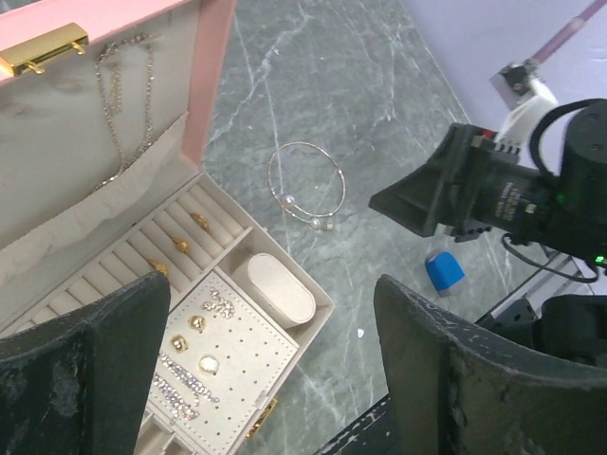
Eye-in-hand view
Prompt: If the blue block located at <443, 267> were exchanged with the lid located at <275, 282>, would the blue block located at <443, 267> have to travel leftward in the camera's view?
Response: yes

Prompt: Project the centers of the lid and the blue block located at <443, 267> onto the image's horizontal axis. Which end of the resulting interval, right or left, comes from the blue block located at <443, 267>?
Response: right

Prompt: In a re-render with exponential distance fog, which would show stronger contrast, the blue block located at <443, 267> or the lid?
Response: the lid

